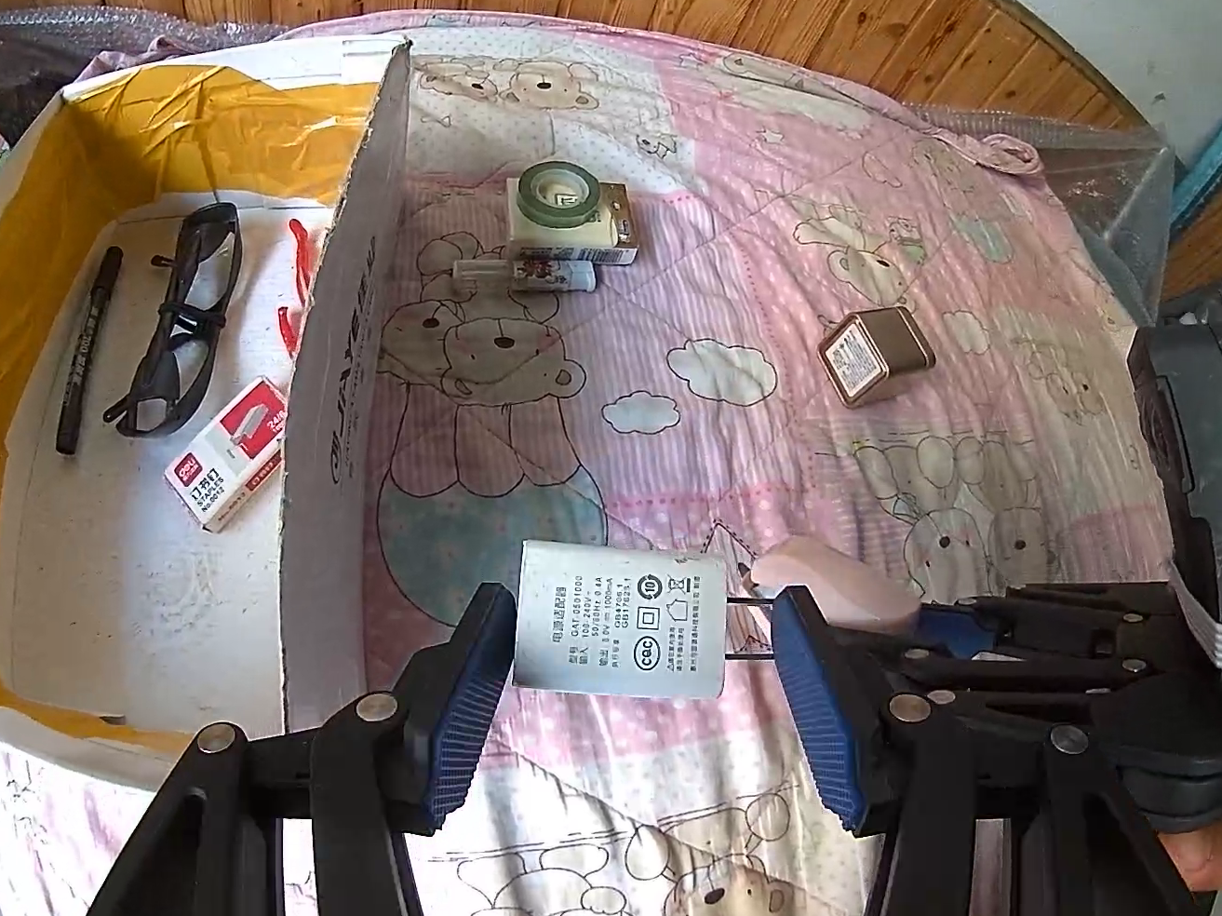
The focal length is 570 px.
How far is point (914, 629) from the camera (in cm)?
16.9
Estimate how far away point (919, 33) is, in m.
0.46
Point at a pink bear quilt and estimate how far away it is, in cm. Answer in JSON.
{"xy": [736, 468], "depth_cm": 30.3}
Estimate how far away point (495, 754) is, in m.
0.21
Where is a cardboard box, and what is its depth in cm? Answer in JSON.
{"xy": [345, 375], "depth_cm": 18.1}
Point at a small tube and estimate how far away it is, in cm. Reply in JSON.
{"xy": [541, 275], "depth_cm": 30.5}
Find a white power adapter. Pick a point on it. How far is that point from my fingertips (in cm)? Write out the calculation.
Where the fingertips would meet: pixel (642, 597), depth ≈ 13.1 cm
White power adapter: pixel (620, 636), depth ≈ 10.4 cm
Forward = object depth - fingertip depth = 10.4 - 13.1 = -2.7 cm
Right of the fingertips ≈ -0.4 cm
Down from the fingertips ≈ 0.1 cm
Straight-line distance = sqrt(forward^2 + right^2 + down^2) = sqrt((-2.7)^2 + (-0.4)^2 + 0.1^2) = 2.7 cm
